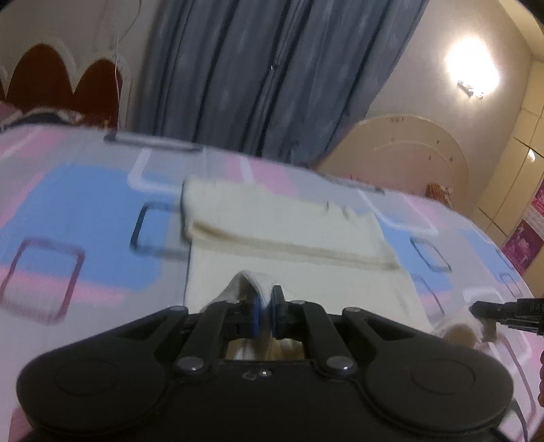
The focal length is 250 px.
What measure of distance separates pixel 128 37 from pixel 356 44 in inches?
51.97

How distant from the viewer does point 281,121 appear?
1340 mm

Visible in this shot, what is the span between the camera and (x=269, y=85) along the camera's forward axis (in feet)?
4.082

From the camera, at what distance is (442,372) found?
47 millimetres

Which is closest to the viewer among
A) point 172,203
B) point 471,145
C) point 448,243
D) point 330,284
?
point 330,284

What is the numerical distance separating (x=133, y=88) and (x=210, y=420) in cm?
156.5

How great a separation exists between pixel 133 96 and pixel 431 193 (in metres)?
2.317

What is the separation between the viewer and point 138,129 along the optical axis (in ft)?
4.104

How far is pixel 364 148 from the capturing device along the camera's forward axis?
157.4 centimetres

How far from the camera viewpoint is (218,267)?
31.1 centimetres

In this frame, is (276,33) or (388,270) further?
(276,33)

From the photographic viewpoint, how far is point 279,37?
3.545 ft

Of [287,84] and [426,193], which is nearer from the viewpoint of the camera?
[287,84]

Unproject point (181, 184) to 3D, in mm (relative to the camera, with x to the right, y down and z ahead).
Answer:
(-154, -83, 440)

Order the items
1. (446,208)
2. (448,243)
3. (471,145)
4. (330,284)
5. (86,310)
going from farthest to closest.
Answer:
1. (471,145)
2. (446,208)
3. (448,243)
4. (330,284)
5. (86,310)

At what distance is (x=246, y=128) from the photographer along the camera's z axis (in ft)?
4.586

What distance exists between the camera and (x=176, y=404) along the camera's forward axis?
4.4 centimetres

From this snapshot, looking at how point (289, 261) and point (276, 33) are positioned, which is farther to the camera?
point (276, 33)

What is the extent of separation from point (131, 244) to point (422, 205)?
881mm

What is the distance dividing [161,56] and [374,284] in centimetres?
140.2

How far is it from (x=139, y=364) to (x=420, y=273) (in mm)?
529

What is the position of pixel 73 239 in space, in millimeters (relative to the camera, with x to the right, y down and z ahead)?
(-250, 12, 260)

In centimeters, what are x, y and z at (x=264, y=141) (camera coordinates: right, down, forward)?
(-0.8, -51.1, 140.2)
